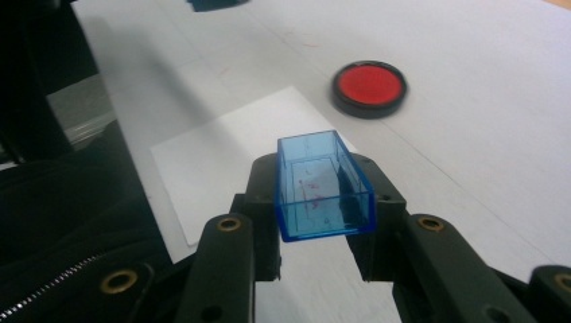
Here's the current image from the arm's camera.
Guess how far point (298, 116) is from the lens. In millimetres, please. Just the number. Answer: 266
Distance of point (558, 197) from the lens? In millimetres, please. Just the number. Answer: 204
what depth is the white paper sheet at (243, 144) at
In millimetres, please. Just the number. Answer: 250
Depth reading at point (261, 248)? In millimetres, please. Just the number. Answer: 77
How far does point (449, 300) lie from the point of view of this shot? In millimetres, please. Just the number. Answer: 47
